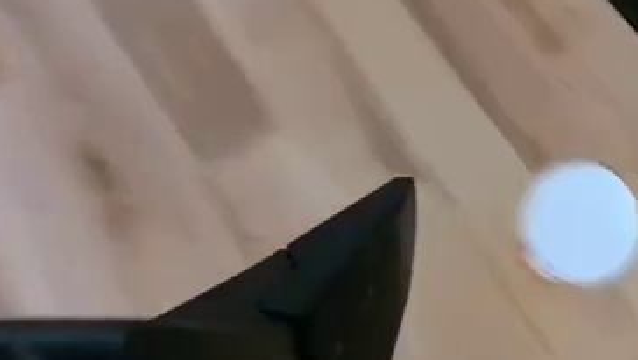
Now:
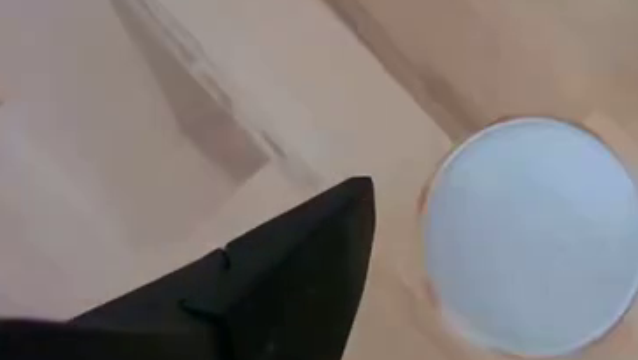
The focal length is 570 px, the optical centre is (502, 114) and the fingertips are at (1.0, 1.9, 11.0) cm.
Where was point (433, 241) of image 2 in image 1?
[526, 220]
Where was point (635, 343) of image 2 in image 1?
[625, 300]
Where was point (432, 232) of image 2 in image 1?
[525, 219]
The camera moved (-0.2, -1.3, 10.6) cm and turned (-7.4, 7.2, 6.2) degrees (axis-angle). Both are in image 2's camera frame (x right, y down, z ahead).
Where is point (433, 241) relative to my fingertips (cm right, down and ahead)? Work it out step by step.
In image 1: (526, 220)
Lens distortion: small
With the camera's turn undone = (526, 220) rotated by (7.4, -7.2, -6.2) degrees = (462, 146)
Disparity in y = 146 − 241 = -95 px
Pixels from centre = 146 − 114 = 32 px
Depth = (focal length × move down − pixels from centre × move ahead) ÷ disparity = (570 × (-1.3) − 32 × 10.6) ÷ (-95) = (-741 − 339.2) ÷ (-95) = -1080.2 ÷ (-95) = 11.4 cm
Right of the camera = (x − centre x) × depth ÷ focal length = (433 − 502) × 11.4 ÷ 570 = -1.4 cm
Down from the camera = (y − centre y) × depth ÷ focal length = (241 − 114) × 11.4 ÷ 570 = 2.5 cm
Offset = (right, down, depth) − fingertips = (-1.4, 2.5, 11.4) − (1.0, 1.9, 11.0) = (-2.4, 0.6, 0.4) cm
Between the fingers? maybe
